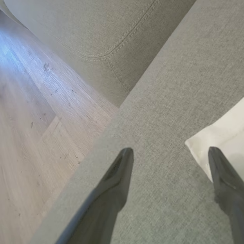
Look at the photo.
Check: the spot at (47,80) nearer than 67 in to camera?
yes
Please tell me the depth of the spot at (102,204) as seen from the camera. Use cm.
In camera coordinates, the spot at (102,204) has a depth of 7.2 cm.
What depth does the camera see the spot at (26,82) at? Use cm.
Measured from the camera, the spot at (26,82) is 139.9 cm away.
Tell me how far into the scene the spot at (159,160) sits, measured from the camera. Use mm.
Along the camera's viewing axis, the spot at (159,160) is 142 mm out.
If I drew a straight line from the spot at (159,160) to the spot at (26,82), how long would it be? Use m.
As the crow flies, the spot at (159,160) to the spot at (26,82) is 1.427 m.
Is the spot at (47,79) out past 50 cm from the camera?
yes
